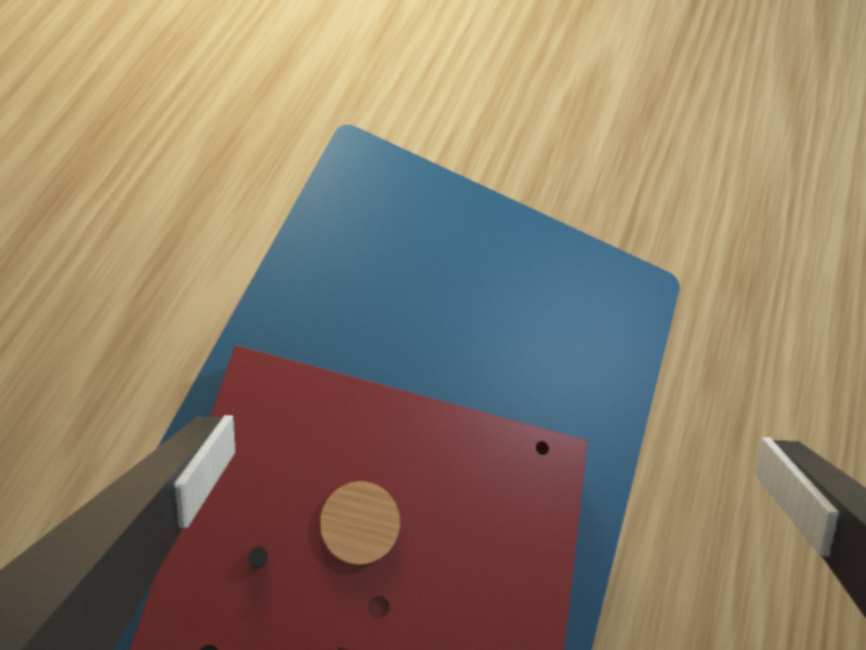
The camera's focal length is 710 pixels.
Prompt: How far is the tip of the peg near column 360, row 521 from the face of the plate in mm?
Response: Approx. 8 mm

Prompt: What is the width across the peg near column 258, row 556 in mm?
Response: Approx. 10 mm

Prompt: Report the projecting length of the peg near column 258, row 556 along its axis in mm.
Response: Approx. 11 mm

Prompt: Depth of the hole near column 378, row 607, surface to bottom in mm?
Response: Approx. 4 mm

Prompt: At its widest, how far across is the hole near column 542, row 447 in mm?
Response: Approx. 9 mm

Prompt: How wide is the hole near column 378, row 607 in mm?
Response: Approx. 11 mm

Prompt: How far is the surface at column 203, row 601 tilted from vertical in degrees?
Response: Approx. 90 degrees

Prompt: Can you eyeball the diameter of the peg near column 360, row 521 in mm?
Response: Approx. 42 mm

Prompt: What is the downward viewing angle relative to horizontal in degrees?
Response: Approx. 65 degrees

